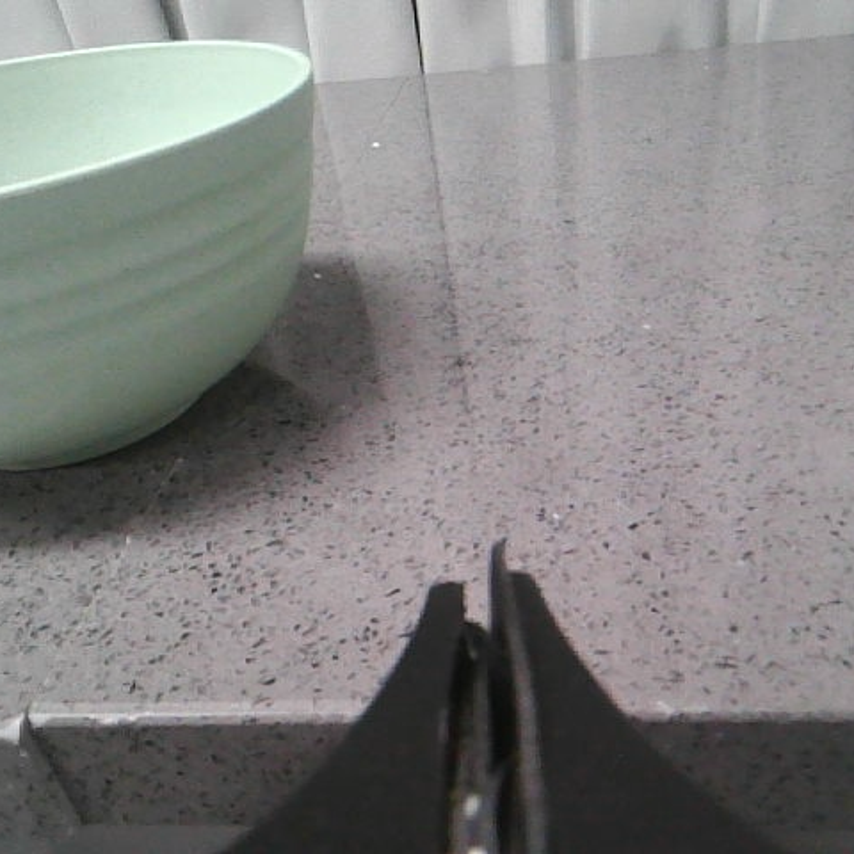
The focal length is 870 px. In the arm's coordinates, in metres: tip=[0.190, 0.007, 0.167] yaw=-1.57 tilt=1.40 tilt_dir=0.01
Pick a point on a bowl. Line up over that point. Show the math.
Bowl: at (82, 249)
Spot straight below the gripper: below the picture
Gap right in the picture ≈ -0.087 m
Gap up in the picture ≈ 0.105 m
Picture right, in the arm's axes = (cos(yaw), sin(yaw)) = (cos(-1.57), sin(-1.57)) = (0.001, -1.000)
Picture up, in the arm's axes = (-sin(yaw), cos(yaw)) = (1.000, 0.001)
Move = gap right × picture right + gap up × picture up = -0.087 × (0.001, -1.000) + 0.105 × (1.000, 0.001) = (0.105, 0.087) m
Goal = tip + move = (0.190, 0.007) + (0.105, 0.087) = (0.295, 0.094) m
Length of the move = √(0.105² + 0.087²) = 0.136 m
Lined up to begin with (within 0.02 m)? 0.136 ≥ 0.02, so no
